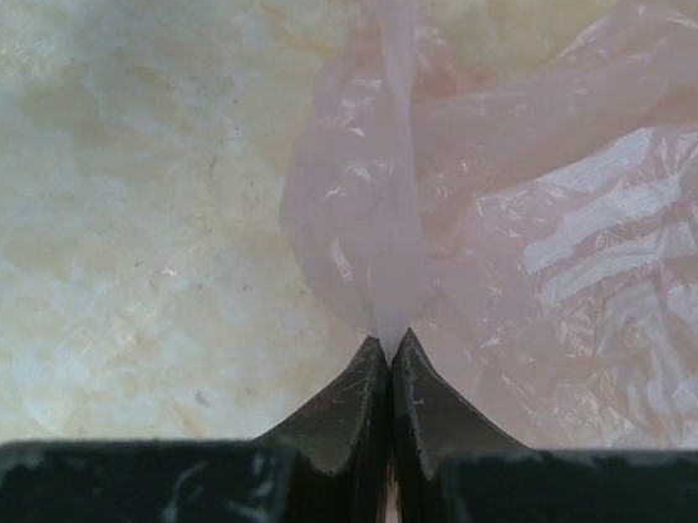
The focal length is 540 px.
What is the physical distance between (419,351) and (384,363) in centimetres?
1.0

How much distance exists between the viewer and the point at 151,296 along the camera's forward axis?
0.276m

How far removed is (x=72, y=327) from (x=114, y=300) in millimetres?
23

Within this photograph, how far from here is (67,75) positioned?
0.881 feet

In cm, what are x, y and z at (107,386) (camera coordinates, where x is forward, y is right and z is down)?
(27.3, -11.5, 6.0)

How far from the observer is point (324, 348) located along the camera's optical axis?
289 mm

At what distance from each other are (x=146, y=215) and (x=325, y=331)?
0.347 ft

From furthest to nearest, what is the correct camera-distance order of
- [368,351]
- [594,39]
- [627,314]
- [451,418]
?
1. [594,39]
2. [627,314]
3. [368,351]
4. [451,418]

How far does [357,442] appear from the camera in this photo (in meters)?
0.075

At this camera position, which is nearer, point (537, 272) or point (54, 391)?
point (537, 272)

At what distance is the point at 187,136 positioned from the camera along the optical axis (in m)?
0.277

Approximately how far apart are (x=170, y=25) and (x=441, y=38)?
0.140m

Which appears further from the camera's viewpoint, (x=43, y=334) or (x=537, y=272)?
(x=43, y=334)

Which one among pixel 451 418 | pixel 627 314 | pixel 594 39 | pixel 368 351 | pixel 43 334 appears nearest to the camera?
pixel 451 418

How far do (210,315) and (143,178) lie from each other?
2.91 inches

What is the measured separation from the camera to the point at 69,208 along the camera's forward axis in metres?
0.269

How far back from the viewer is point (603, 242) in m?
0.201

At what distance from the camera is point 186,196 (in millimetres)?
278

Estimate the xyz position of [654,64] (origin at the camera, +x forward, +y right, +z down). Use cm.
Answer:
(21.3, 12.8, -8.3)

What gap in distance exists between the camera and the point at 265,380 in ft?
0.934

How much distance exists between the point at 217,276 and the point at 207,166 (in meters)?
0.055

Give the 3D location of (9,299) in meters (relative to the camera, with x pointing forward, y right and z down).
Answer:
(0.266, -0.156, 0.017)

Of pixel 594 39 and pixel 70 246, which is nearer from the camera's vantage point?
pixel 594 39
